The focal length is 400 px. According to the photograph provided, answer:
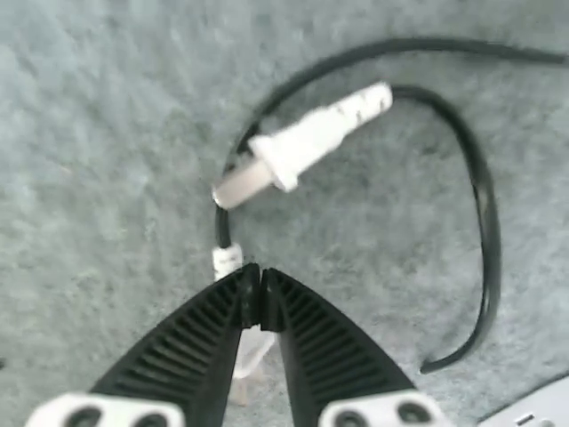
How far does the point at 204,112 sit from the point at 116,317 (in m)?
0.078

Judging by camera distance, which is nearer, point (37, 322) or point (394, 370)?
point (394, 370)

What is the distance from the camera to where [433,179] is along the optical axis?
0.125 meters

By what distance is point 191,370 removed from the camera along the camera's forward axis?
0.281 feet

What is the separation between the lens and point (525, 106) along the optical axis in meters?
0.118

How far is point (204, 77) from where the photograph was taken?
0.362 ft

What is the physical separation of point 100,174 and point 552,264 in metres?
0.152

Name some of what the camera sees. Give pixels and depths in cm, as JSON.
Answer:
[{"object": "loose plug", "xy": [311, 133], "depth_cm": 10.6}]

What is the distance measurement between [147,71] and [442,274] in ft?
0.371

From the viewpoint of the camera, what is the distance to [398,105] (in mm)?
116

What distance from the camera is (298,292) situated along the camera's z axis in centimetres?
11.4

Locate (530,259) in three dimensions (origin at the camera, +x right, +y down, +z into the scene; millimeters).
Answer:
(81, 16, 138)

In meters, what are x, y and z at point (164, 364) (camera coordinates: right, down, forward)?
(-0.028, 0.032, 0.086)

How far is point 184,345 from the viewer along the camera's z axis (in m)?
0.092

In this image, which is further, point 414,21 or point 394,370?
point 414,21

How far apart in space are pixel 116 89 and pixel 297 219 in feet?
0.210

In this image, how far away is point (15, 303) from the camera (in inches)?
5.35

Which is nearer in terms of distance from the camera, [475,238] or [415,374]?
[475,238]
